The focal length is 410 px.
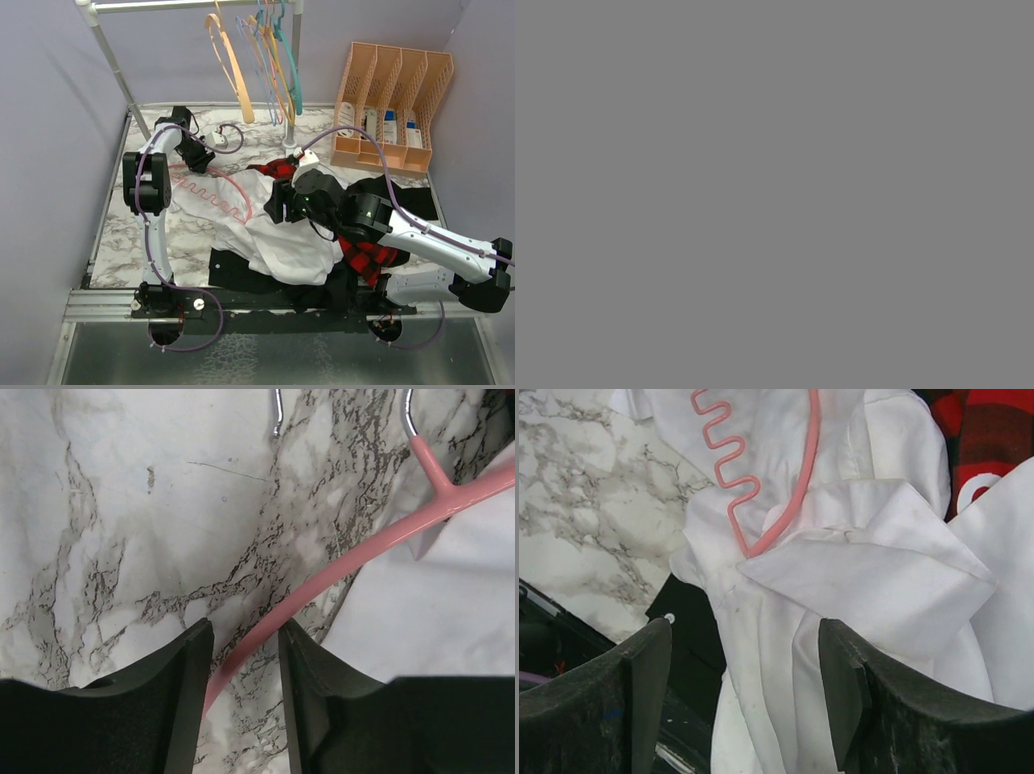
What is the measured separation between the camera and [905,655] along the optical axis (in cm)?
18.4

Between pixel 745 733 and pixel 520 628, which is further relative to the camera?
pixel 520 628

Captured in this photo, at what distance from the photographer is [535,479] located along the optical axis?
518 millimetres

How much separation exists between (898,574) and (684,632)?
28.6 cm

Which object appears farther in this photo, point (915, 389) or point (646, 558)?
point (646, 558)

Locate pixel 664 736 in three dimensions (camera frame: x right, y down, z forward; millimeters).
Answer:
(-120, 166, 433)

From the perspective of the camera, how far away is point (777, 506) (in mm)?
338

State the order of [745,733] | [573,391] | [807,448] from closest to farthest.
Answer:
[745,733]
[807,448]
[573,391]

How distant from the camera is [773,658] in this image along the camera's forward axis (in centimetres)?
21.0

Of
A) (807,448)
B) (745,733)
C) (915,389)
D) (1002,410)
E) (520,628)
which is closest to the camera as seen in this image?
(1002,410)

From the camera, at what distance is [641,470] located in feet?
1.54

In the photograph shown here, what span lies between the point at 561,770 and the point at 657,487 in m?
0.43

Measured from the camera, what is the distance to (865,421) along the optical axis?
0.27 metres

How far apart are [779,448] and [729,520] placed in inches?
3.13

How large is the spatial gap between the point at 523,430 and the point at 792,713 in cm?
55.3

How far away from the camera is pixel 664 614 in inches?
17.24

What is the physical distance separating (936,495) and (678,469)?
12.17 inches

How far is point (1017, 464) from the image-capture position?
0.23 meters

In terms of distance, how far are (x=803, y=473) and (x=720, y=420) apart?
0.526 ft

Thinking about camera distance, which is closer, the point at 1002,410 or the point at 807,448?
the point at 1002,410

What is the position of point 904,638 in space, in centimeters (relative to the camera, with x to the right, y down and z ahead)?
(5.7, 2.5, 18.3)

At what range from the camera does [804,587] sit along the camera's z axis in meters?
0.21

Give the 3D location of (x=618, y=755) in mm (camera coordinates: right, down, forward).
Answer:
(-36, 40, 92)
